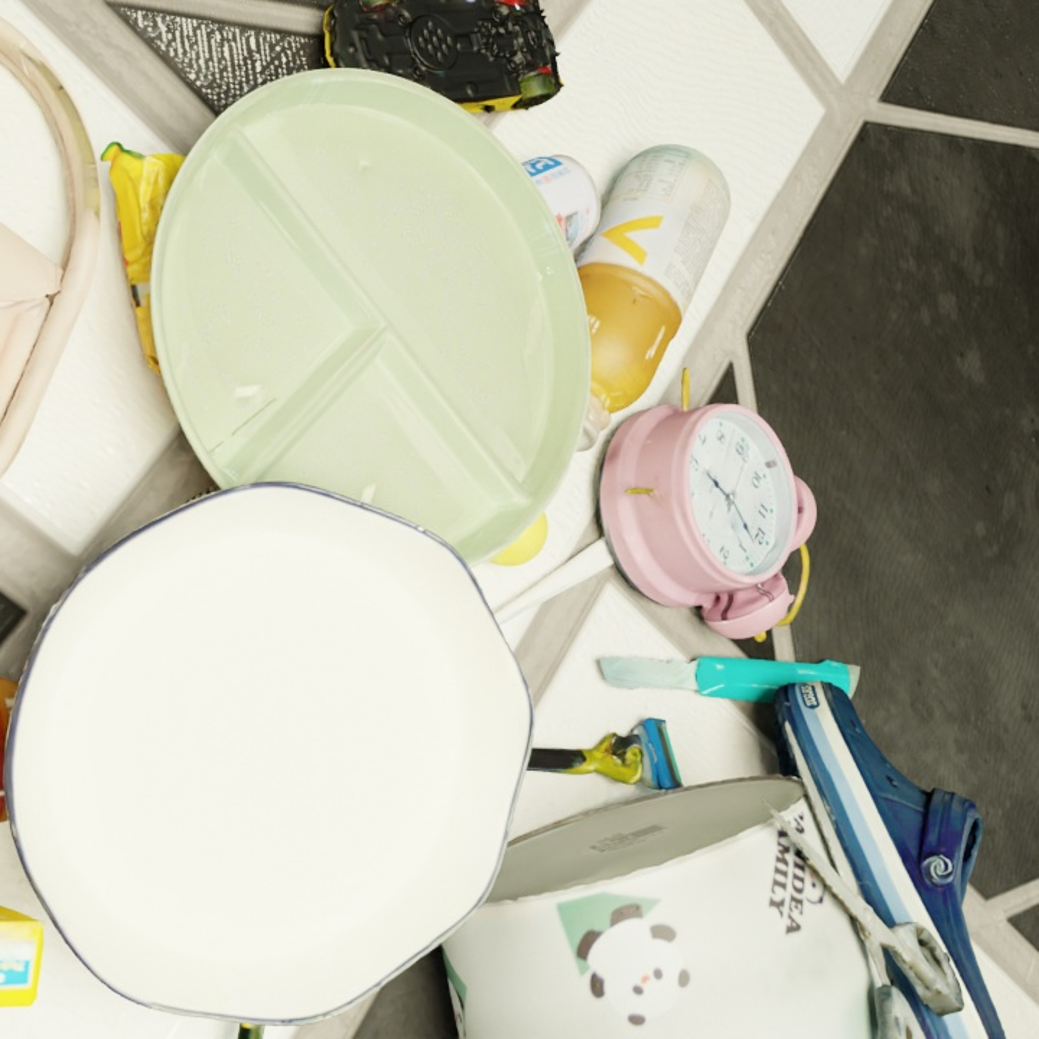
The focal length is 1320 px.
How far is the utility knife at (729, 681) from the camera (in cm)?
78.7
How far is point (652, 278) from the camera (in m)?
0.700
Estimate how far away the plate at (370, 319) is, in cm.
59.8
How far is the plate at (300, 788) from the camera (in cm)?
51.8
